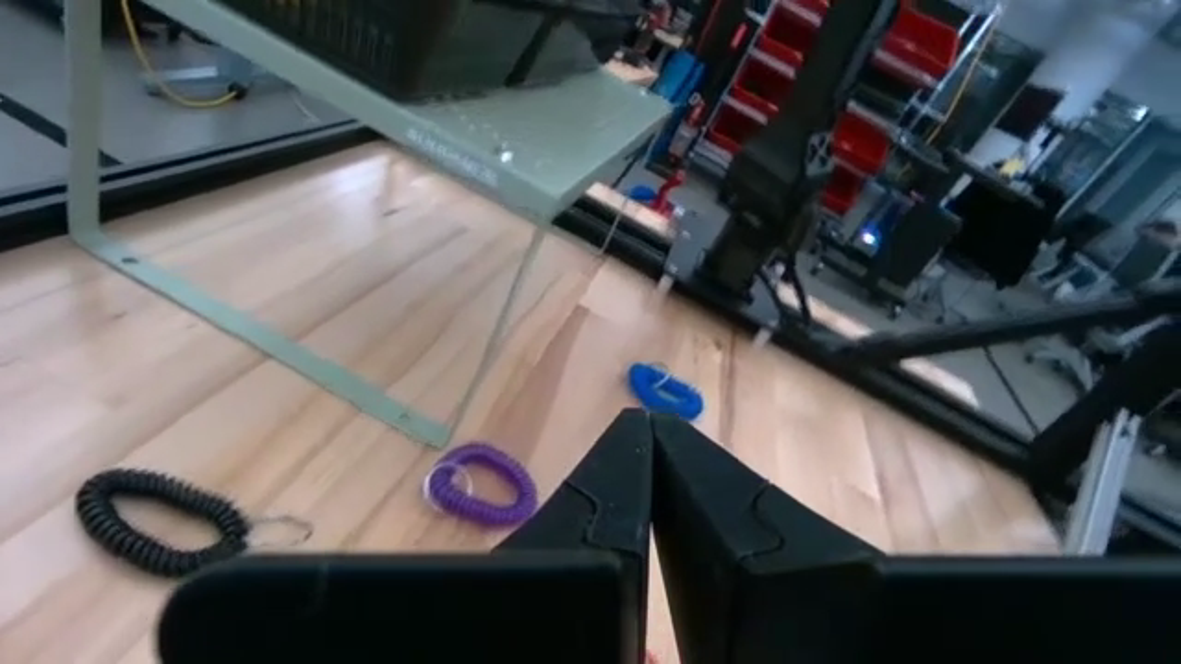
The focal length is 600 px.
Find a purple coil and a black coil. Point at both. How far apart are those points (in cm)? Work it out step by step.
Purple coil: at (465, 506), depth ~ 28.2 cm
Black coil: at (167, 561), depth ~ 20.9 cm
Gap across the image ~ 9.0 cm
Depth gap = 28.2 - 20.9 = 7.3 cm
Straight-line distance = sqrt(gap across the image**2 + depth gap**2) = sqrt(9.0**2 + 7.3**2) = 11.6 cm
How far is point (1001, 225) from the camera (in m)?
3.427
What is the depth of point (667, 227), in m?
0.671
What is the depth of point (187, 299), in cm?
31.4
